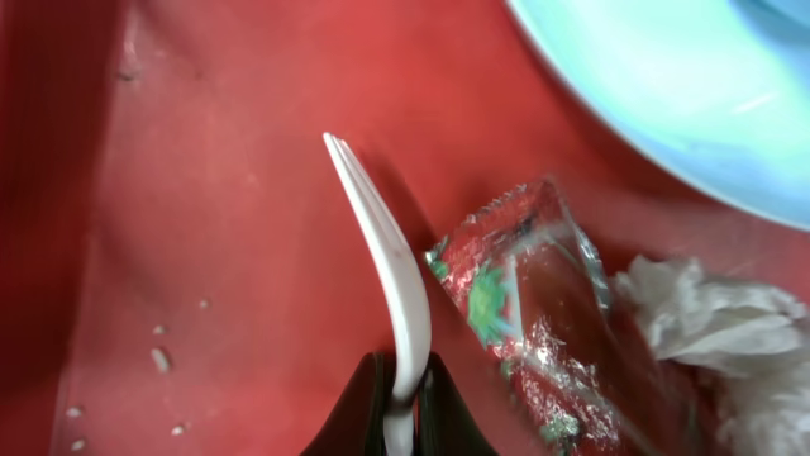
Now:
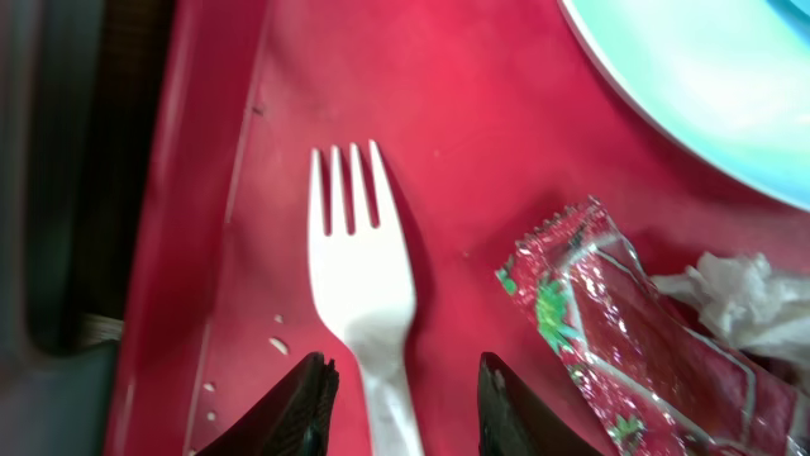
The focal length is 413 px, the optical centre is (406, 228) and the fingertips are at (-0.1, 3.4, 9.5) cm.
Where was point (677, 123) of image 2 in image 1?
[614, 108]
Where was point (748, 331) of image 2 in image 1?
[677, 341]
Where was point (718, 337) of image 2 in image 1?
[647, 347]
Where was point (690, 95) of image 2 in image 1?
[627, 76]
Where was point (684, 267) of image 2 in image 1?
[615, 272]
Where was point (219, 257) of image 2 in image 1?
[82, 257]
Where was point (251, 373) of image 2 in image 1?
[126, 392]
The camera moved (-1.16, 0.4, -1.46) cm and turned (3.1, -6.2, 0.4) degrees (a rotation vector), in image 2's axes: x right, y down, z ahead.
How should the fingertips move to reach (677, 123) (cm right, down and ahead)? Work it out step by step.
Match in image 1: (614, 108)
Lens distortion: small
With the camera's turn undone = (614, 108) rotated by (-3.1, 6.2, -0.4) degrees = (669, 123)
Disparity in x = 669 − 677 = -8 px, too small to triangulate
Depth ≈ 9.8 cm
Right of the camera = (x − centre x) × depth ÷ focal length = (677 − 406) × 9.8 ÷ 413 = 6.4 cm
Down from the camera = (y − centre y) × depth ÷ focal length = (123 − 228) × 9.8 ÷ 413 = -2.5 cm
From the fingertips = (right, down, depth) − fingertips = (6.4, -2.5, 9.8) − (-0.1, 3.4, 9.5) = (6.5, -5.9, 0.3) cm
Would closing now pinch that exact spot? no
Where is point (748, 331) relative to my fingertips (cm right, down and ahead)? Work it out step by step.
Match in image 1: (677, 341)
Lens distortion: small
With the camera's turn undone = (677, 341) rotated by (-3.1, 6.2, -0.4) degrees = (753, 374)
Disparity in y = 374 − 331 = 43 px
Pixels from centre = 374 − 228 = 146 px
Depth = (focal length × move down − pixels from centre × move ahead) ÷ disparity = (413 × 0.4 − 146 × (-1.46)) ÷ 43 = (165.2 − (-213.16)) ÷ 43 = 378.36 ÷ 43 = 8.8 cm
Right of the camera = (x − centre x) × depth ÷ focal length = (748 − 406) × 8.8 ÷ 413 = 7.3 cm
Down from the camera = (y − centre y) × depth ÷ focal length = (331 − 228) × 8.8 ÷ 413 = 2.2 cm
From the fingertips = (right, down, depth) − fingertips = (7.3, 2.2, 8.8) − (-0.1, 3.4, 9.5) = (7.4, -1.2, -0.7) cm
Would closing now pinch that exact spot? no
